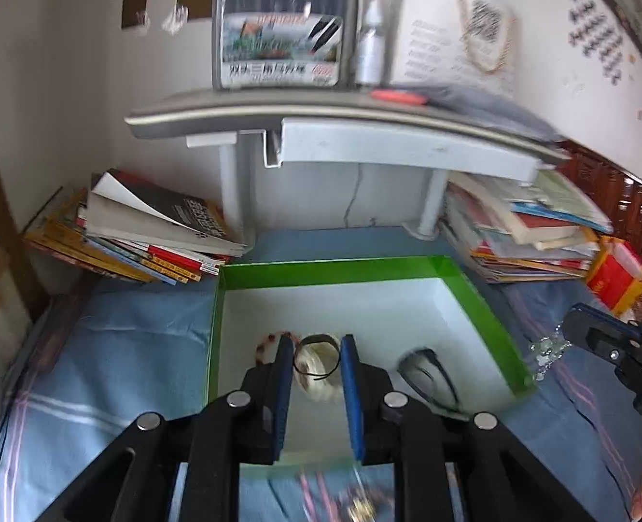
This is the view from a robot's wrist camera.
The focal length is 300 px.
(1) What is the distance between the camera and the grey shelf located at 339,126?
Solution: Around 17.8 centimeters.
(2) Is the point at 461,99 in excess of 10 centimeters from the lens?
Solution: Yes.
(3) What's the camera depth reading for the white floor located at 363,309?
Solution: Around 34.1 centimeters.
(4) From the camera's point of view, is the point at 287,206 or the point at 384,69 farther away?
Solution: The point at 287,206.
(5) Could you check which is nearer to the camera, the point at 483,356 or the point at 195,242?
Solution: The point at 483,356.
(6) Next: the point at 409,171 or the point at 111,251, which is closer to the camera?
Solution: The point at 111,251.
